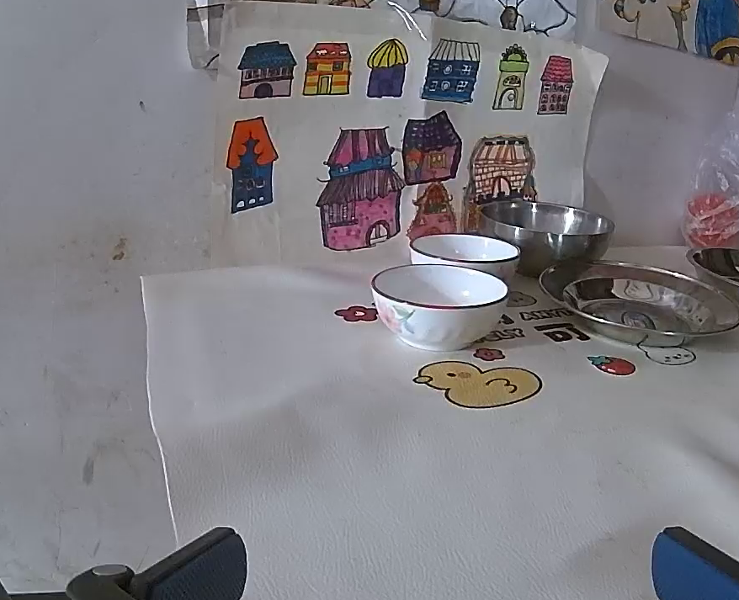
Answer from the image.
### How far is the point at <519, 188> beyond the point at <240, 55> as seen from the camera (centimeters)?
12.4

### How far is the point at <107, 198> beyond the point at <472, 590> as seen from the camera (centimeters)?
30.0

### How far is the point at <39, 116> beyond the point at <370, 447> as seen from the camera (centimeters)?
17.0

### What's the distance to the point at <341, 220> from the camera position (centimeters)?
58.3

